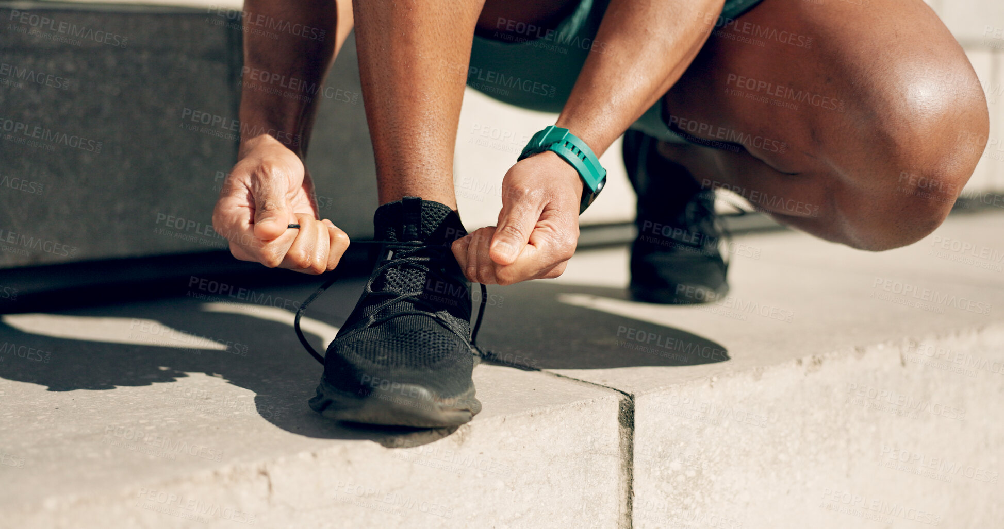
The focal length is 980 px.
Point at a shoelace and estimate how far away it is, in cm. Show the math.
Location: (412, 297)
Edge pixels: (297, 313), (484, 285)
Size in pixels = √((484 - 297)² + (313 - 285)²) = 189 px
Real size ≈ 13.7 cm
Depth = focal length · real size / size in pixels = 980 · 13.7 / 189 = 71.0 cm
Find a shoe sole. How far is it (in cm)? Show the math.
Location: (397, 406)
Edge pixels: (310, 404), (479, 410)
Size in pixels = √((479 - 310)² + (410 - 404)²) = 169 px
Real size ≈ 10.6 cm
Depth = focal length · real size / size in pixels = 980 · 10.6 / 169 = 61.5 cm
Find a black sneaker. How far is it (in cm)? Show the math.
Location: (406, 329)
Edge pixels: (388, 424), (430, 201)
Size in pixels = √((430 - 388)² + (424 - 201)²) = 227 px
Real size ≈ 15.6 cm
Depth = focal length · real size / size in pixels = 980 · 15.6 / 227 = 67.3 cm
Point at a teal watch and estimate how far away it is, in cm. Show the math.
Location: (572, 157)
Edge pixels: (539, 132), (603, 188)
Size in pixels = √((603 - 539)² + (188 - 132)²) = 85 px
Real size ≈ 6.0 cm
Depth = focal length · real size / size in pixels = 980 · 6.0 / 85 = 69.2 cm
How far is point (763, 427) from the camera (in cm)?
77.7
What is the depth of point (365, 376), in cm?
63.0
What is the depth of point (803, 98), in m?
0.814
